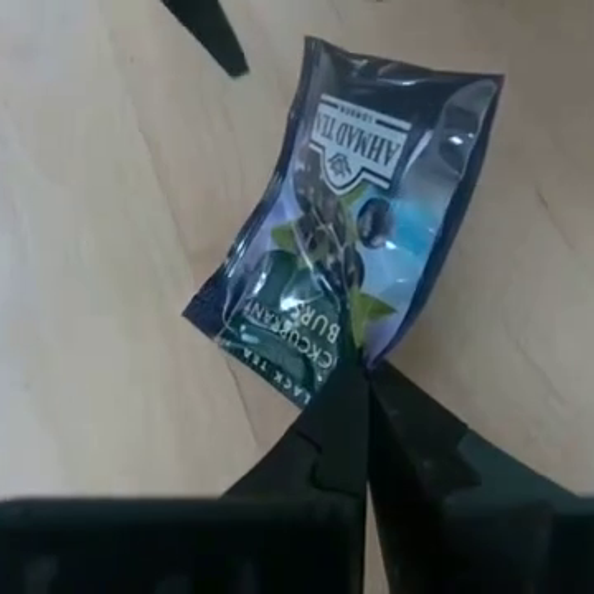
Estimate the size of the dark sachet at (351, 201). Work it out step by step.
Physical size ≈ 7.3 cm
Edge pixels: (271, 381), (412, 67)
Size in pixels = √((412 − 271)² + (381 − 67)²) = 344 px
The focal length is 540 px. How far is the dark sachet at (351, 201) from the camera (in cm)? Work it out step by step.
Distance = focal length × physical size ÷ size in pixels = 540 × 7.3 ÷ 344 = 11.5 cm
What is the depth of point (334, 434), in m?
0.07
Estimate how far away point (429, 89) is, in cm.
9.6
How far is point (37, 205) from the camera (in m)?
0.16
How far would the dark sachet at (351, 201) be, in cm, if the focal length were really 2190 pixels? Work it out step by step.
Distance = focal length × physical size ÷ size in pixels = 2190 × 7.3 ÷ 344 = 46.5 cm
